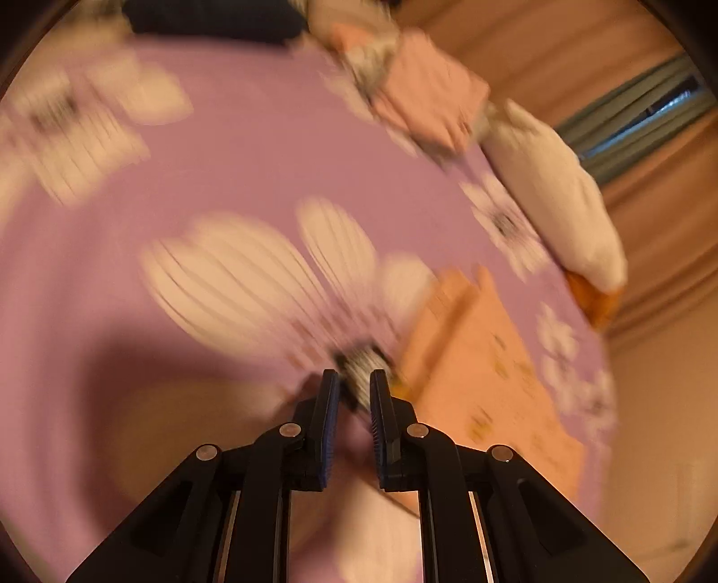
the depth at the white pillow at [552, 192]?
It's roughly 420 mm from the lens.

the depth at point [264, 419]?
It's roughly 113 mm from the lens.

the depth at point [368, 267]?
It's roughly 198 mm from the lens.

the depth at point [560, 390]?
It's roughly 388 mm from the lens.

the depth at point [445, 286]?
It's roughly 251 mm from the lens.

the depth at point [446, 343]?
It's roughly 202 mm from the lens.

